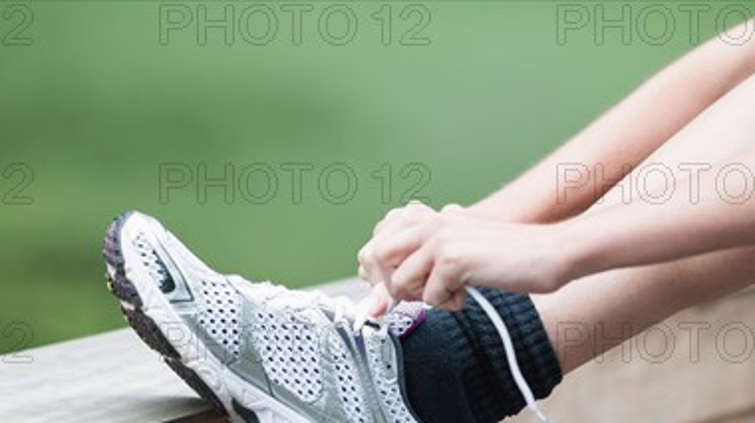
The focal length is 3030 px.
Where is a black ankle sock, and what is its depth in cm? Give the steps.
Pixel: (475, 364)
Opposite edges: (408, 400), (543, 328)
Size in pixels = √((543 − 408)² + (400 − 328)²) = 153 px
True size ≈ 9.5 cm
Depth = focal length × true size / size in pixels = 3030 × 9.5 / 153 = 188.1 cm
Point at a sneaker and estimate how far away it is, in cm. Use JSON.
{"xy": [295, 384], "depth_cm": 181.6}
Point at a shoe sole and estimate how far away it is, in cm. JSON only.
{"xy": [241, 412], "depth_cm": 180.4}
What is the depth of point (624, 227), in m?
1.73
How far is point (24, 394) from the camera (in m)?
1.86
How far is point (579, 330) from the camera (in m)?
1.88
